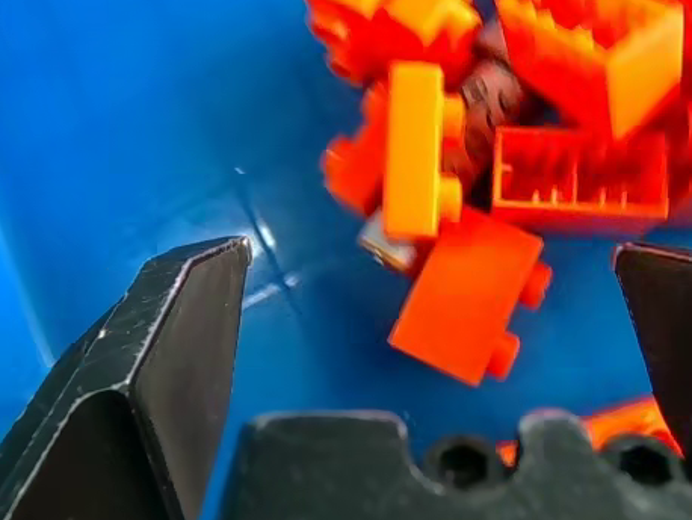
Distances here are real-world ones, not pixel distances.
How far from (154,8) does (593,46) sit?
0.354 ft

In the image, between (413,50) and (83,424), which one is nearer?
(83,424)

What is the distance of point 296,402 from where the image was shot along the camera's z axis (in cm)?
13.1

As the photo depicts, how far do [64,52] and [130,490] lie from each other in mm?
124

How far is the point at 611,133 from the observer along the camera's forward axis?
4.34 inches

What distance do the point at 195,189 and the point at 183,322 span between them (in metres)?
0.076

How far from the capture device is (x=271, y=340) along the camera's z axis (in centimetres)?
13.5

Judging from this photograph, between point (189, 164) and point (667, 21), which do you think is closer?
point (667, 21)

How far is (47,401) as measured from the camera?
0.062m

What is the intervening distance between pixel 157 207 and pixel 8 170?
3.6 cm

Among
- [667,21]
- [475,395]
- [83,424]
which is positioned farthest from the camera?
[475,395]

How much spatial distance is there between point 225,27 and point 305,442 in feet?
0.406

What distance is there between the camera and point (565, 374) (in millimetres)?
122

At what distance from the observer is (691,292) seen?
0.078 m

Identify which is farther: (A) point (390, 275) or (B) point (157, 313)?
(A) point (390, 275)

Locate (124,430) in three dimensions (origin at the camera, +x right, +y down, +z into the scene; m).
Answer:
(-0.023, 0.018, 0.064)

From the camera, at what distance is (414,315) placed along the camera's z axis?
116 mm

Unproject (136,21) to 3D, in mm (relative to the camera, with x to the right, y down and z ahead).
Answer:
(-53, -60, 152)

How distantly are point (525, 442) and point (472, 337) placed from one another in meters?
0.059

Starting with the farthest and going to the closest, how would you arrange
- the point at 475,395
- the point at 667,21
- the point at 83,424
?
the point at 475,395 > the point at 667,21 > the point at 83,424

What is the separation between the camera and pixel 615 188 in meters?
0.116

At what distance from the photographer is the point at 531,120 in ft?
0.422

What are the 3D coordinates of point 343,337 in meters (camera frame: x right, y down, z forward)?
(0.000, 0.017, 0.133)
